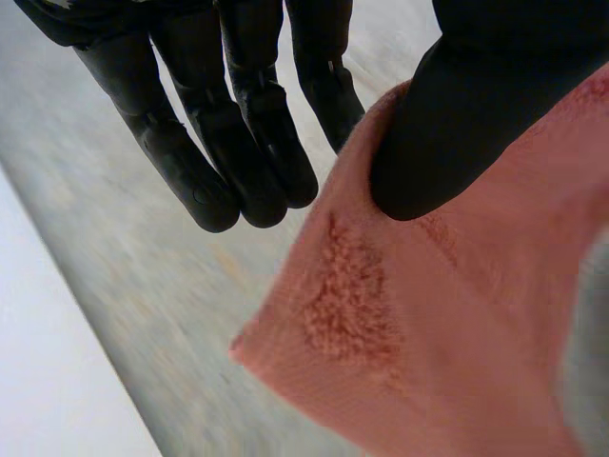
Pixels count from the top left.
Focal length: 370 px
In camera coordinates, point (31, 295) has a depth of 55cm.
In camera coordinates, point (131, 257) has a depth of 57cm.
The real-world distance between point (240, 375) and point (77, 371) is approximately 22cm.
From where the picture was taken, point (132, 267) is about 57cm away.
